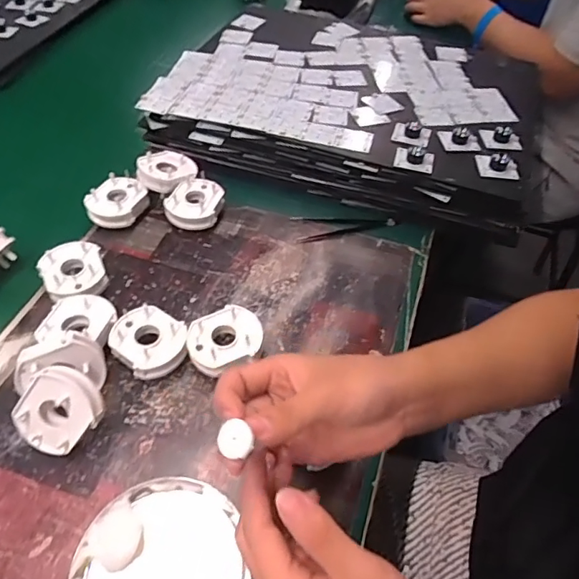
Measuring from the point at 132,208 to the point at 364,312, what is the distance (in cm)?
29.1

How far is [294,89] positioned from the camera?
694mm

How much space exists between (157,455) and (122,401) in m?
0.064

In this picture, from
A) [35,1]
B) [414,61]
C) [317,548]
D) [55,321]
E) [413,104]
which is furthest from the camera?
[35,1]

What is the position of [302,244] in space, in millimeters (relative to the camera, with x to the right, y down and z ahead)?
(16, -53, 595)

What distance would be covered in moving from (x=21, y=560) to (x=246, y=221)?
0.404 metres

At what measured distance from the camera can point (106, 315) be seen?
19.06 inches

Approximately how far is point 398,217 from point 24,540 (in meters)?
0.501

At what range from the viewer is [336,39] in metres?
0.794

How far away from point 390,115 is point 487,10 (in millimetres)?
456

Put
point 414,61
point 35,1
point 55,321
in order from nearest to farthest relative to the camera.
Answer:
point 55,321
point 414,61
point 35,1

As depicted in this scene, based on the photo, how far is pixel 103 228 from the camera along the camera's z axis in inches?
23.16

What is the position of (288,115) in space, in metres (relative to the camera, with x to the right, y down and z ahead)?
(-0.001, -0.226, 0.648)

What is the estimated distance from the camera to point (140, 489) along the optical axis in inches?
15.92

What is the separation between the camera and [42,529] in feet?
1.276

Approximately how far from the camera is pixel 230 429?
27.2 centimetres

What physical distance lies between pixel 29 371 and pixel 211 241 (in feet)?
0.812

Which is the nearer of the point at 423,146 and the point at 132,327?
the point at 132,327

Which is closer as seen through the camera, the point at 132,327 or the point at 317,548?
the point at 317,548

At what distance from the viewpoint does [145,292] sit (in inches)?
21.33

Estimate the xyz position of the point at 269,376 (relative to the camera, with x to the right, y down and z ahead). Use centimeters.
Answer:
(-1.3, 5.8, 33.0)

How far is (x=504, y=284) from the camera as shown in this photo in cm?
177.8

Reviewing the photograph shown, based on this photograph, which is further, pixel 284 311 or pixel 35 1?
pixel 35 1
